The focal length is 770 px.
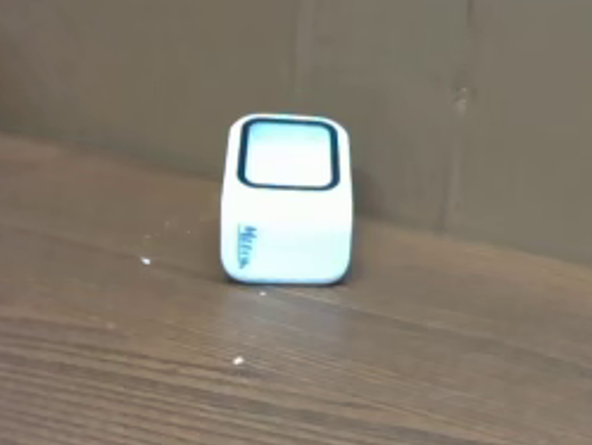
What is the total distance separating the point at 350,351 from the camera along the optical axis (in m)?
0.475

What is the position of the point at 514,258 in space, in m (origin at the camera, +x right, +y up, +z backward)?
(0.177, -0.029, -0.604)

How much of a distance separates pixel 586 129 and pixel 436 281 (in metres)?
0.165

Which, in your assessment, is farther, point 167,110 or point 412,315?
point 167,110

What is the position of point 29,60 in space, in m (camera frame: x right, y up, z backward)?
(-0.251, 0.155, -0.800)

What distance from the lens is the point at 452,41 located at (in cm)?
59.4

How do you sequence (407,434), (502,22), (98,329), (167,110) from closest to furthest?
(407,434) < (98,329) < (502,22) < (167,110)

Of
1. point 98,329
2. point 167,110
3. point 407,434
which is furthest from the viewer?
point 167,110

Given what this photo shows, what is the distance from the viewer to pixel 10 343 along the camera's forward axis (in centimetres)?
47.4

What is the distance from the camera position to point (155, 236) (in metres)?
0.617

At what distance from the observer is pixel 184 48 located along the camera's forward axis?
712mm

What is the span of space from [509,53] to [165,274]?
11.92 inches

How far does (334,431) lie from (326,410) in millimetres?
17

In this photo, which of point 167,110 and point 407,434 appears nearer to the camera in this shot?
point 407,434

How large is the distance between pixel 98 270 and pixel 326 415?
222 millimetres

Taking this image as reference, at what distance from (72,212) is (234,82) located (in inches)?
6.91

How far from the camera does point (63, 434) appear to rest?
15.74 inches

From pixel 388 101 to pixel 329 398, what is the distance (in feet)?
0.958

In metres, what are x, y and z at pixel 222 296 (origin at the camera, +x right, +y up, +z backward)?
(-0.047, -0.050, -0.535)

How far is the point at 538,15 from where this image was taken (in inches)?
21.94

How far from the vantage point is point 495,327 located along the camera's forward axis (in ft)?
1.649

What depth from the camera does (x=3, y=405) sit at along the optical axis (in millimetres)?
422
